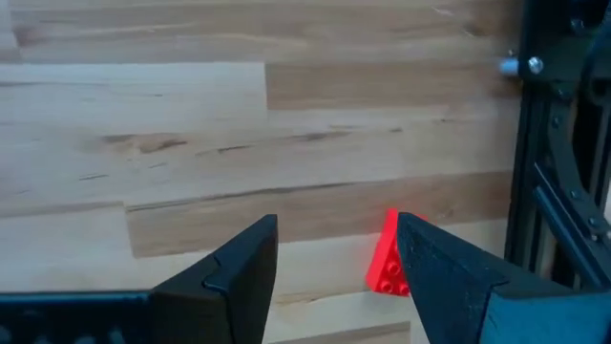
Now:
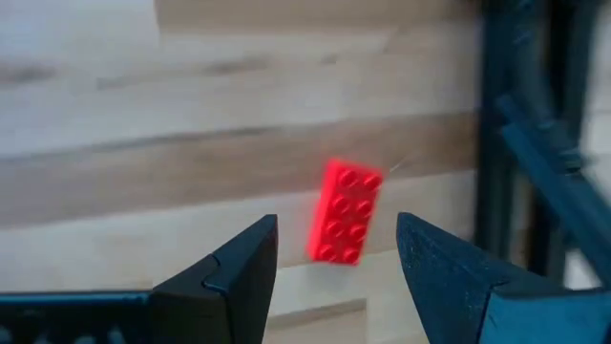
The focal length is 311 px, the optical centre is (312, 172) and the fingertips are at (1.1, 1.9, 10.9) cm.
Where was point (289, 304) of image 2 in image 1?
[346, 323]
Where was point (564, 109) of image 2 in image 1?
[590, 185]
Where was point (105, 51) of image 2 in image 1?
[227, 123]
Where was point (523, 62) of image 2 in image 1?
[554, 139]
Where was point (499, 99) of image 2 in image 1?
[533, 166]
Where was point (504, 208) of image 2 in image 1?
[532, 252]
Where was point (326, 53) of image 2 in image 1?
[393, 124]
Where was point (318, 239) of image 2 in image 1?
[379, 275]
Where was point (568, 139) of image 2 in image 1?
[594, 208]
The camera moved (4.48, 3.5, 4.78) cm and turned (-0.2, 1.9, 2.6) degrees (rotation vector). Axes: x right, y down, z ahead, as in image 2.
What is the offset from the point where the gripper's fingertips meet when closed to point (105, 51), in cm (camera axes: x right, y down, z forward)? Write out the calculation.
Same point in image 1: (227, 123)
Lens distortion: small
With the camera's turn undone = (227, 123) rotated by (0.2, -1.9, -2.6) degrees = (214, 126)
Disparity in x = 214 - 105 = 109 px
Pixels from centre = 214 - 312 = -98 px
Depth = (focal length × move right - pixels from centre × move ahead) / disparity = (311 × 4.48 - (-98) × 4.78) / 109 = (1393.28 - (-468.44)) / 109 = 1861.72 / 109 = 17.1 cm
Right of the camera = (x - centre x) × depth / focal length = (105 - 312) × 17.1 / 311 = -11.4 cm
Down from the camera = (y - centre y) × depth / focal length = (51 - 172) × 17.1 / 311 = -6.7 cm
From the fingertips = (right, down, depth) - fingertips = (-11.4, -6.7, 17.1) - (1.1, 1.9, 10.9) = (-12.5, -8.6, 6.2) cm
Would closing now pinch that exact spot? no
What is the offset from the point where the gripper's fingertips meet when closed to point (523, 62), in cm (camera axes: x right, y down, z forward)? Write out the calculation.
Same point in image 1: (554, 139)
Lens distortion: small
With the camera's turn undone = (554, 139) rotated by (0.2, -1.9, -2.6) degrees = (536, 128)
Disparity in y = 128 - 62 = 66 px
Pixels from centre = 128 - 172 = -44 px
Depth = (focal length × move down - pixels from centre × move ahead) / disparity = (311 × 3.5 - (-44) × 4.78) / 66 = (1088.5 - (-210.32)) / 66 = 1298.82 / 66 = 19.7 cm
Right of the camera ≈ 13.6 cm
Down from the camera ≈ -7.0 cm
From the fingertips = (right, down, depth) - fingertips = (13.6, -7.0, 19.7) - (1.1, 1.9, 10.9) = (12.5, -8.9, 8.8) cm
Would closing now pinch that exact spot? no
